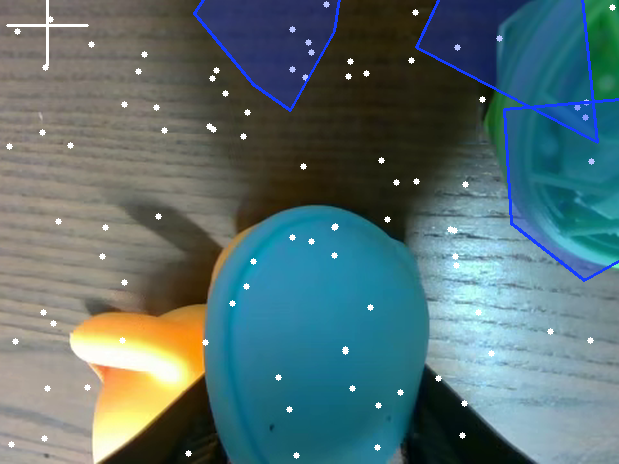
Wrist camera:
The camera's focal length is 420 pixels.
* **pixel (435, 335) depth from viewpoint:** 11.6cm
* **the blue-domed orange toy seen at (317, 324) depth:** 7.6cm
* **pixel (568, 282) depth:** 9.8cm
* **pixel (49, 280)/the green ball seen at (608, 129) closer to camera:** the green ball seen at (608, 129)
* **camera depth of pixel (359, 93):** 8.3cm
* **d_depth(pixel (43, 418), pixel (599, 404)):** 6.8cm
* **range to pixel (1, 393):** 18.1cm
